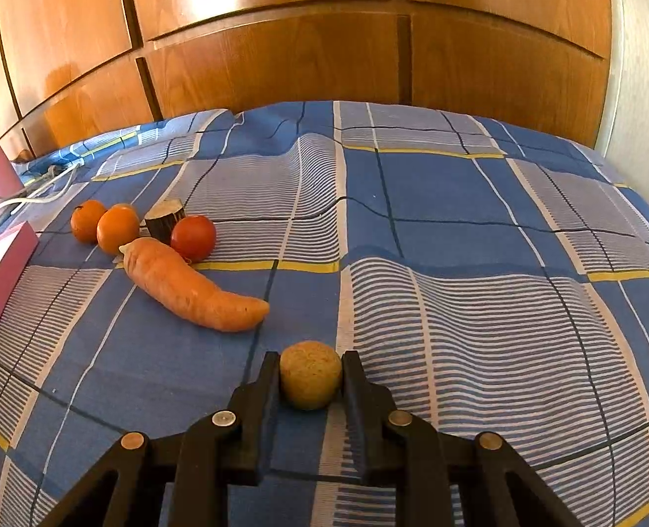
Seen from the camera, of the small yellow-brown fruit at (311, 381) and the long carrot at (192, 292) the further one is the long carrot.
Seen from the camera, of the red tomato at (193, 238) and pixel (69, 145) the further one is pixel (69, 145).
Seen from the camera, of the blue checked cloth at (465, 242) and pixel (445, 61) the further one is pixel (445, 61).
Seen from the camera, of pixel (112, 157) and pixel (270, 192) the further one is pixel (112, 157).
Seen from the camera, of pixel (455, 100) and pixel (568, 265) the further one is pixel (455, 100).
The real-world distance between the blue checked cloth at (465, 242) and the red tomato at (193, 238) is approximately 16.6 cm.
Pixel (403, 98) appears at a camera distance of 38.1 cm.
